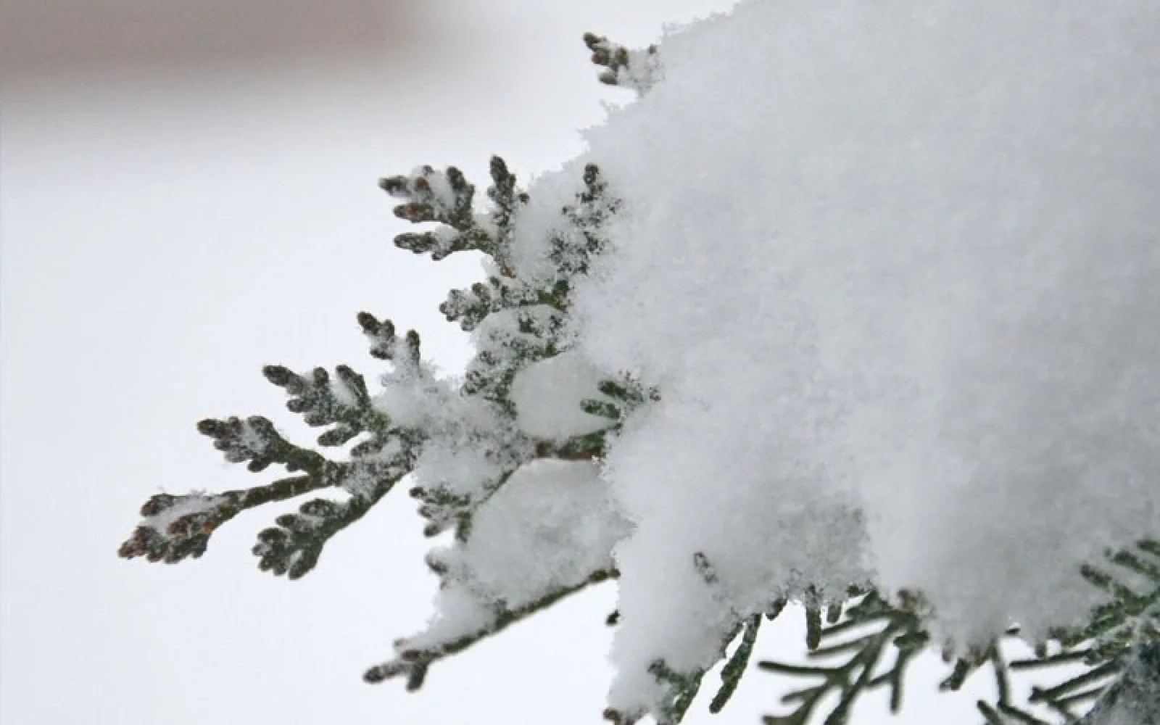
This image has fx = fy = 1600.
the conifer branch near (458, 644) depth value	18 centimeters
